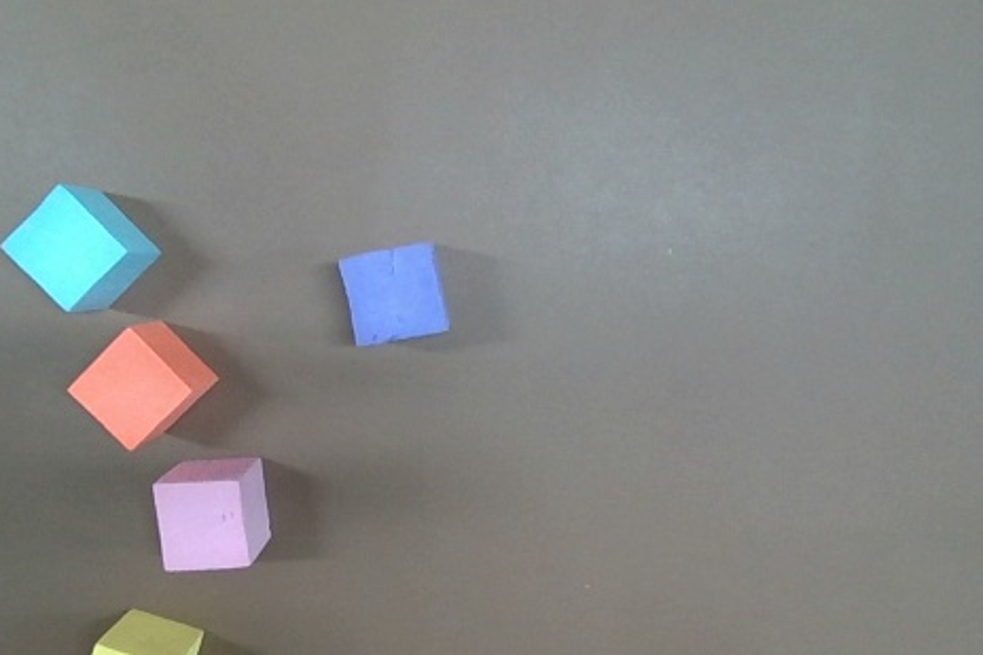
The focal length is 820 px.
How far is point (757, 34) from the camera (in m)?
0.562
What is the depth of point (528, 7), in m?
0.560
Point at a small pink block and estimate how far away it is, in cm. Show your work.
Position in the image: (210, 499)
Opposite edges: (159, 521), (266, 507)
Size in pixels = sqrt((266 - 159)^2 + (521 - 507)^2) = 108 px
Real size ≈ 7.2 cm
Depth = focal length * real size / size in pixels = 820 * 7.2 / 108 = 54.7 cm
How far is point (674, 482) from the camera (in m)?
0.612
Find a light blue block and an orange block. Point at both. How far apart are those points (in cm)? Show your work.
Light blue block: at (77, 244), depth ≈ 53.0 cm
Orange block: at (138, 386), depth ≈ 54.1 cm
Offset in the image plane ≈ 9.9 cm
Depth offset = 54.1 - 53.0 = 1.1 cm
Straight-line distance = sqrt(offset in the image plane^2 + depth offset^2) = sqrt(9.9^2 + 1.1^2) = 10.0 cm
